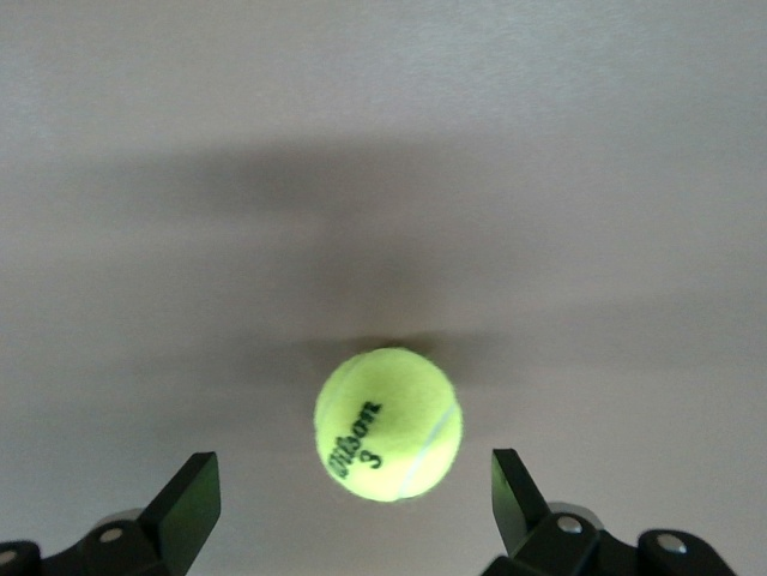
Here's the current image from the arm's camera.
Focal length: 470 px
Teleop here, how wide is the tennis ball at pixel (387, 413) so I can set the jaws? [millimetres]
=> About 64 millimetres.
